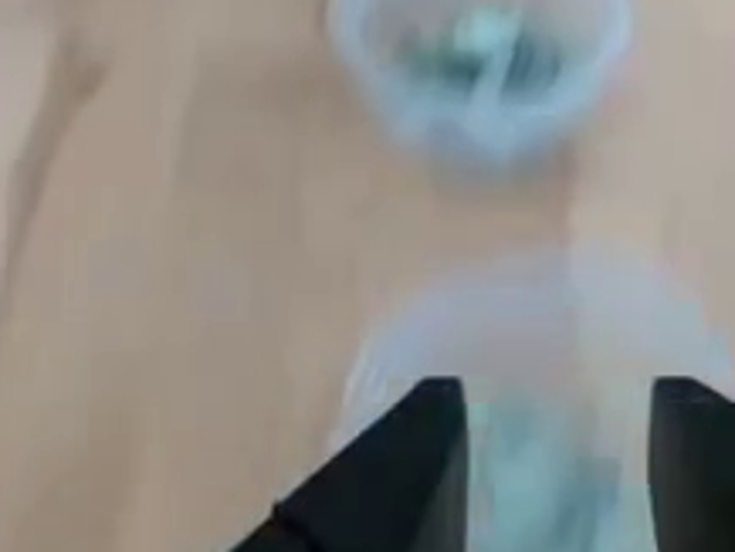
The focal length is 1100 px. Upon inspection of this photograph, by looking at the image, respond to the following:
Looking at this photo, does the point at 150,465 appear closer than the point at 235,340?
Yes

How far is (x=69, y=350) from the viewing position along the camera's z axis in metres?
0.36

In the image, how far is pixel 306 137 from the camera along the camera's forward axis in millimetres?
415

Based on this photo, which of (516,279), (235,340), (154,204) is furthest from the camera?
(154,204)

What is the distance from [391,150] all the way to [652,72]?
11.5 centimetres

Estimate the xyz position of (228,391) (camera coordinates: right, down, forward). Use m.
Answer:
(-0.043, 0.036, 0.348)

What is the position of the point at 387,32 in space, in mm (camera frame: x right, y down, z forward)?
(8, -89, 396)

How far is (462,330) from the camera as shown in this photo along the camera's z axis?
318 millimetres

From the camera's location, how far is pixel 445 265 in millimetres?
377

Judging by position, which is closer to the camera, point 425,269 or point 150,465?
point 150,465

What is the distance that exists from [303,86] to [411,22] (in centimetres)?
5.3

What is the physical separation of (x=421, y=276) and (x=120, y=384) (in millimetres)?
104

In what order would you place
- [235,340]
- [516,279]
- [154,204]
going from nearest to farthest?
[516,279], [235,340], [154,204]

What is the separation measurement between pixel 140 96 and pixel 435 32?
0.12 m

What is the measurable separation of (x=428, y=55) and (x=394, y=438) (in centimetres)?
31.9

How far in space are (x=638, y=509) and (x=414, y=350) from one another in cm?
8.2

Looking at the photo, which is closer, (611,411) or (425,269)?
(611,411)

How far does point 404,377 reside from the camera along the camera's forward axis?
12.08 inches

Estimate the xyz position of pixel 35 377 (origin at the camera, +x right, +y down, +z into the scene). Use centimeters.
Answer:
(-10.3, 3.2, 35.3)

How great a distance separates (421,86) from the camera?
0.38 metres

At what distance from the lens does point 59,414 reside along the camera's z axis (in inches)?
13.56

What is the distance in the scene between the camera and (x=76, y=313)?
36.7 cm

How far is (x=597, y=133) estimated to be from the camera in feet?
1.36
